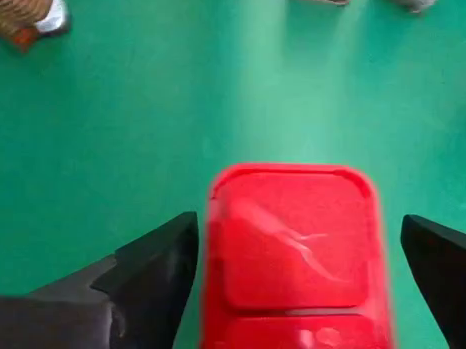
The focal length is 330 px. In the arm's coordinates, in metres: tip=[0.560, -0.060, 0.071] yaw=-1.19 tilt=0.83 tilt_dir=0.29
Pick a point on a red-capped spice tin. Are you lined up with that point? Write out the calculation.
Red-capped spice tin: pixel (293, 250)
Going straight down, the gripper lands at: (303, 226)
Gap right in the image ≈ -0.007 m
Gap up in the image ≈ -0.013 m
Image right, in the arm's axes = (cos(yaw), sin(yaw)) = (cos(-1.19), sin(-1.19)) = (0.372, -0.928)
Image up, in the arm's axes = (-sin(yaw), cos(yaw)) = (0.928, 0.372)
Move = gap right × image right + gap up × image up = -0.007 × (0.372, -0.928) + (-0.013) × (0.928, 0.372) = (-0.015, 0.002) m
Target = tip + move = (0.560, -0.060) + (-0.015, 0.002) = (0.545, -0.058) m
Length of the move = √((-0.015)² + 0.002²) = 0.015 m
Lined up (within 0.02 m)? 0.015 < 0.02, so yes
